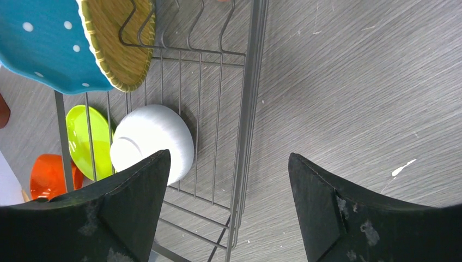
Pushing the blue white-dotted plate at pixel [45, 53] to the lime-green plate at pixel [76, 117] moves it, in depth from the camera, farther
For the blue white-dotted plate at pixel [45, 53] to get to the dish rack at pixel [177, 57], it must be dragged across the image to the right.
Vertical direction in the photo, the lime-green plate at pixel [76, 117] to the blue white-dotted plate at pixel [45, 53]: up.
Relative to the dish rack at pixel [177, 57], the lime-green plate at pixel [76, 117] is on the left in the image.
